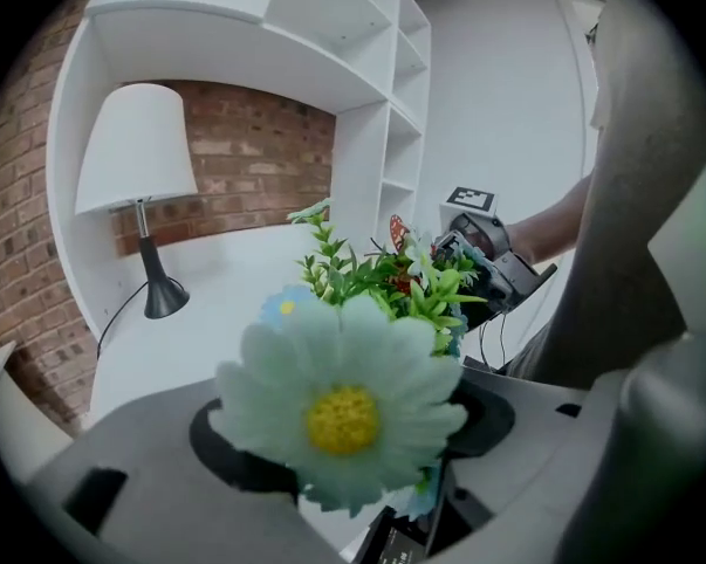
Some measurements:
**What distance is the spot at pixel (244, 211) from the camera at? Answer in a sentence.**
In this image, the depth of the spot at pixel (244, 211) is roughly 51.1 centimeters.

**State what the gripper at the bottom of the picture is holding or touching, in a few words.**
A pale artificial flower with a yellow centre

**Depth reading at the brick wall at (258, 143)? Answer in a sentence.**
The z-distance from the camera to the brick wall at (258, 143) is 44.5 centimeters.

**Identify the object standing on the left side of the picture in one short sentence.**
It is a table lamp with a white shade and a black base.

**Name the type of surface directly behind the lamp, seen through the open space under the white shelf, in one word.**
Brick

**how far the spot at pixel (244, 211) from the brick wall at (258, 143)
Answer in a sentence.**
A string stretched from the spot at pixel (244, 211) to the brick wall at (258, 143) would measure 23.1 centimeters.

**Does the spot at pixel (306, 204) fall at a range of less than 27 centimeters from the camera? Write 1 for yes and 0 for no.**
0

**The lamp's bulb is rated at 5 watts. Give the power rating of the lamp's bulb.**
5 watts

